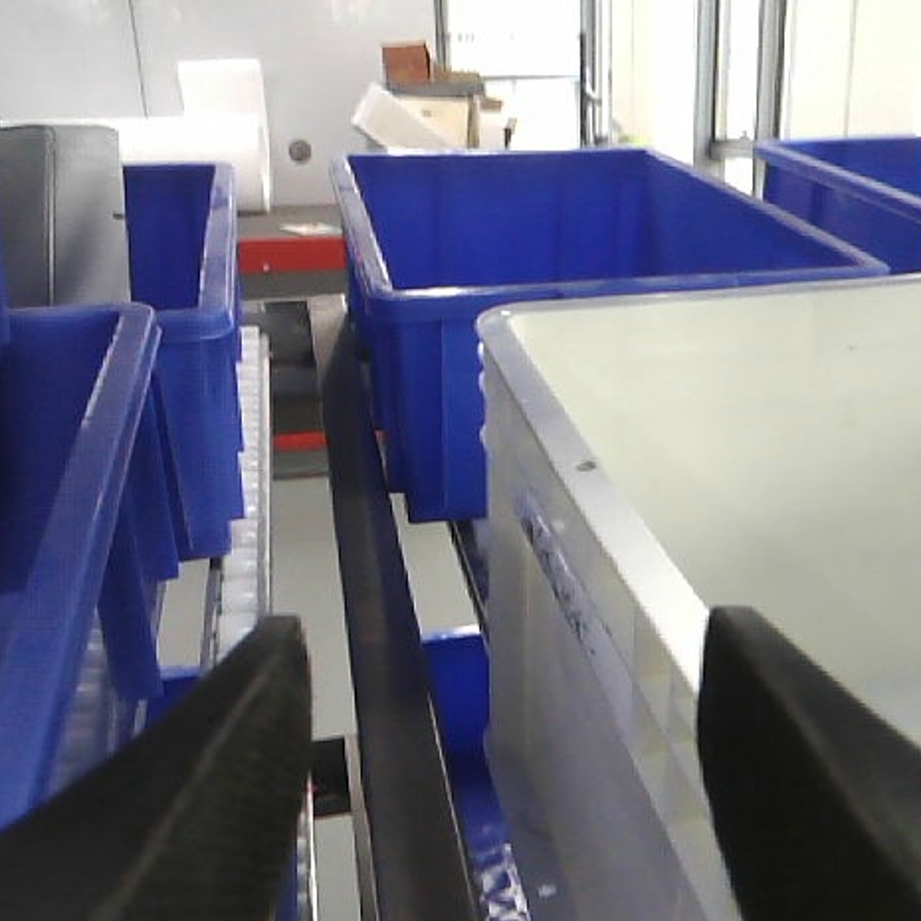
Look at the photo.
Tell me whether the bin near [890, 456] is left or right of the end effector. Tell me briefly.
Right, judging by the image.
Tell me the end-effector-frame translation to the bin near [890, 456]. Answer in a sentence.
Go 18.7 cm right, 11.2 cm down and 32.9 cm forward.
